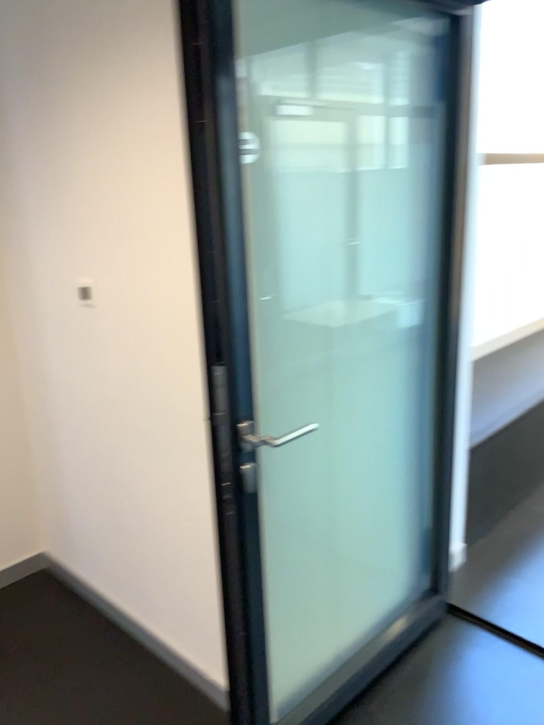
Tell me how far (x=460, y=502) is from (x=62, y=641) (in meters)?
1.62

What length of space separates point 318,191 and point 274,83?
285 millimetres

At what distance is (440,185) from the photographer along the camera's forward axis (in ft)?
6.31

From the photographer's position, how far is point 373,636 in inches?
79.1

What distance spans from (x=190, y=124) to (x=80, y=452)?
4.86 ft

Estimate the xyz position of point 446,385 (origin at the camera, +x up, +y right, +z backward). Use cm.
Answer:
(-8, 58, -208)

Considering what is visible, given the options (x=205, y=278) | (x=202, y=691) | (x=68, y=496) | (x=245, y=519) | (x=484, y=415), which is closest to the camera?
(x=205, y=278)

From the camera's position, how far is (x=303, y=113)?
1485 mm

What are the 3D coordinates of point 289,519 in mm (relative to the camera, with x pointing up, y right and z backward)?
(-436, 48, -1722)

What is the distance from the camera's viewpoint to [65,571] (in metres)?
2.66

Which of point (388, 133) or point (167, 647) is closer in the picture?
point (388, 133)

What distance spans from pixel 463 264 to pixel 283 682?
1.37 meters

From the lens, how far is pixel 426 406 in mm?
2142

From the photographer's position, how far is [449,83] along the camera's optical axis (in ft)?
6.18

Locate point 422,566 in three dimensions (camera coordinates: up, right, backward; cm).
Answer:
(-75, 56, -229)

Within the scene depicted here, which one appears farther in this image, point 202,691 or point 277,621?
point 202,691

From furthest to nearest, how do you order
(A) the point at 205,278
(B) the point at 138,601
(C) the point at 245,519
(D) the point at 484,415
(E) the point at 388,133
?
(D) the point at 484,415
(B) the point at 138,601
(E) the point at 388,133
(C) the point at 245,519
(A) the point at 205,278

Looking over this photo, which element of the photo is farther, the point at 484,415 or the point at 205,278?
the point at 484,415

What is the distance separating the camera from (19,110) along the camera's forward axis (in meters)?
2.01

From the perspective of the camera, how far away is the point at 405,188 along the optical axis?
1.85 metres

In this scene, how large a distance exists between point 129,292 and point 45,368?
74cm

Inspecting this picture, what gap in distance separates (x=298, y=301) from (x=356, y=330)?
0.28m

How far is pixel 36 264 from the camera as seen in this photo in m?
2.20
